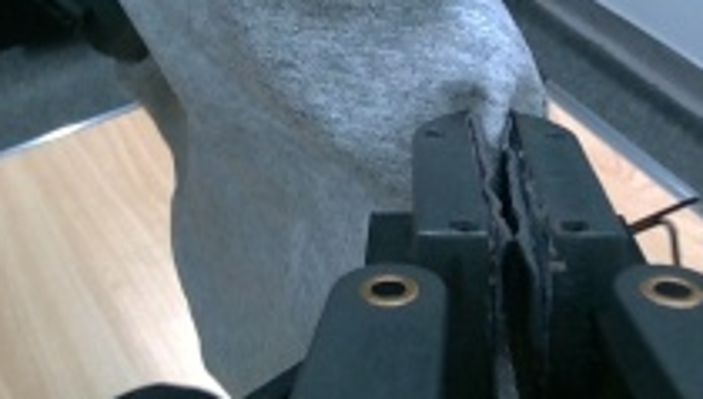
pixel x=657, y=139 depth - 148 cm.
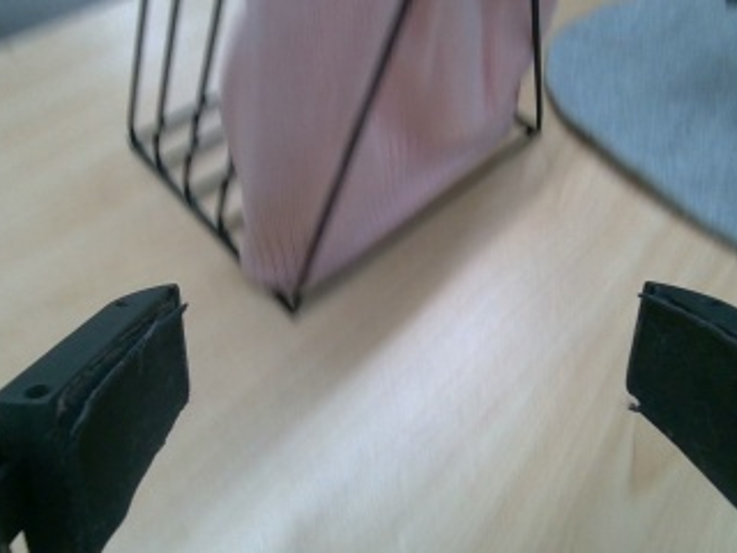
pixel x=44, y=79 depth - 33 cm.
